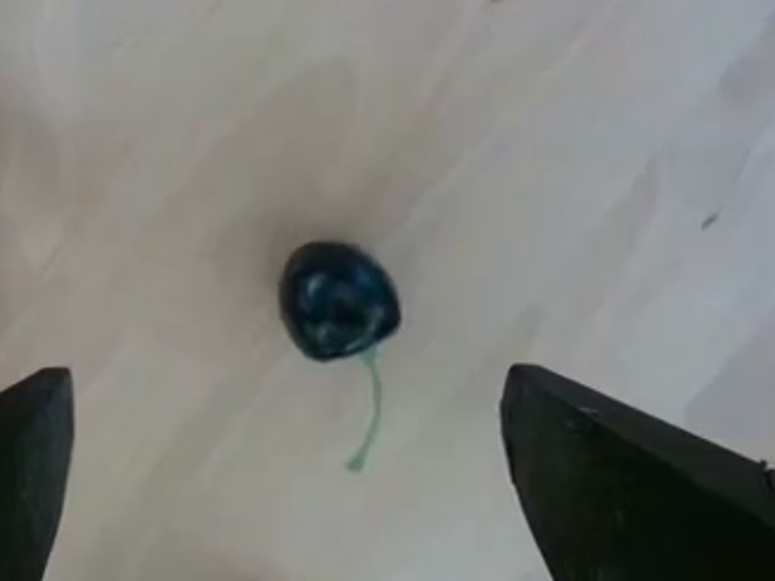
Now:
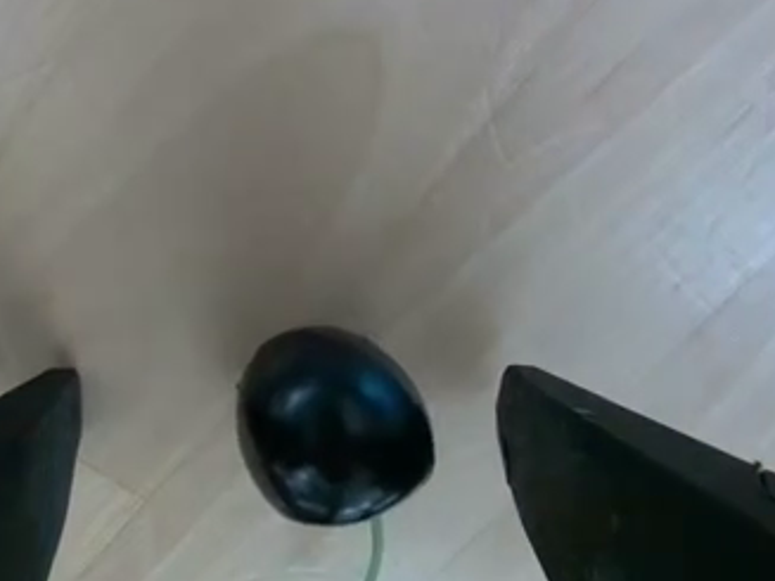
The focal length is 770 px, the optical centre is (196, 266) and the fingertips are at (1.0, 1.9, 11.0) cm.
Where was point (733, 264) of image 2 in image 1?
[604, 193]
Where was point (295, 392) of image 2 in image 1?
[312, 279]
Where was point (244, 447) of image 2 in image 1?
[284, 318]
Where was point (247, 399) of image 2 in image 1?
[283, 289]
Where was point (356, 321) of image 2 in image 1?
[350, 241]
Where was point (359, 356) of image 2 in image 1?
[352, 256]
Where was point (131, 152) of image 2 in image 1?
[204, 141]
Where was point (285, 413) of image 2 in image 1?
[308, 292]
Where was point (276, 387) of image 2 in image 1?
[300, 278]
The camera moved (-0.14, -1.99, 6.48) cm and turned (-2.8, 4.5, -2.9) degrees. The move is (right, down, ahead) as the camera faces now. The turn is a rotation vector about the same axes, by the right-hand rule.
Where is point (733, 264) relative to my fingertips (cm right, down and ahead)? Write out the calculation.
Same point in image 1: (604, 193)
Lens distortion: small
Corrected for the turn = (604, 193) rotated by (2.8, -4.5, 2.9) degrees = (535, 177)
Disparity in x = 535 − 733 = -198 px
Pixels from centre = 535 − 196 = 339 px
Depth = (focal length × move right − pixels from centre × move ahead) / disparity = (770 × (-0.14) − 339 × 6.48) / (-198) = (-107.8 − 2196.72) / (-198) = -2304.52 / (-198) = 11.6 cm
Right of the camera = (x − centre x) × depth / focal length = (733 − 196) × 11.6 / 770 = 8.1 cm
Down from the camera = (y − centre y) × depth / focal length = (264 − 266) × 11.6 / 770 = 0.0 cm
Offset = (right, down, depth) − fingertips = (8.1, 0.0, 11.6) − (1.0, 1.9, 11.0) = (7.1, -1.9, 0.6) cm
Between the fingers? no
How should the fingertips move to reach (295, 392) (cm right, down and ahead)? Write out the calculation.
Same point in image 1: (312, 279)
Lens distortion: small
Corrected for the turn = (312, 279) rotated by (2.8, -4.5, 2.9) degrees = (251, 246)
Disparity in y = 246 − 392 = -146 px
Pixels from centre = 246 − 266 = -20 px
Depth = (focal length × move down − pixels from centre × move ahead) / disparity = (770 × (-1.99) − (-20) × 6.48) / (-146) = (-1532.3 − (-129.6)) / (-146) = -1402.7 / (-146) = 9.6 cm
Right of the camera = (x − centre x) × depth / focal length = (295 − 196) × 9.6 / 770 = 1.2 cm
Down from the camera = (y − centre y) × depth / focal length = (392 − 266) × 9.6 / 770 = 1.6 cm
Offset = (right, down, depth) − fingertips = (1.2, 1.6, 9.6) − (1.0, 1.9, 11.0) = (0.2, -0.3, -1.4) cm
Between the fingers? yes
